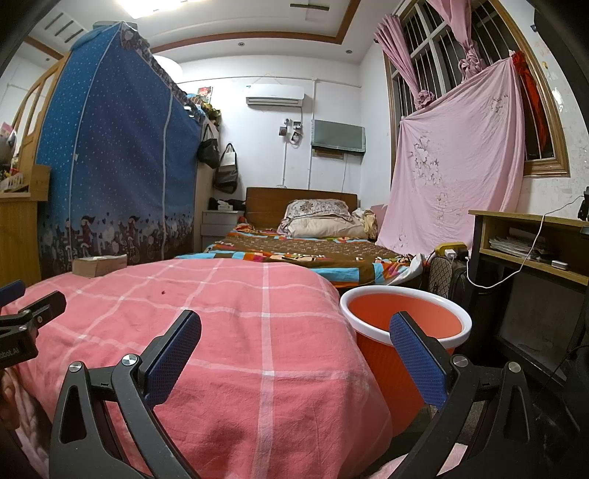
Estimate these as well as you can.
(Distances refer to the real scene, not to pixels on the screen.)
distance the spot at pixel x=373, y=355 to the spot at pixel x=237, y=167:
2.9 m
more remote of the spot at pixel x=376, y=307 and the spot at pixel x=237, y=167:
The spot at pixel x=237, y=167
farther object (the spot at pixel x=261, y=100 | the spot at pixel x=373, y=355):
The spot at pixel x=261, y=100
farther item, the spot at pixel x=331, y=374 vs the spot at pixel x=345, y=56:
The spot at pixel x=345, y=56
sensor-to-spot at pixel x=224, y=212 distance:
2.4 m
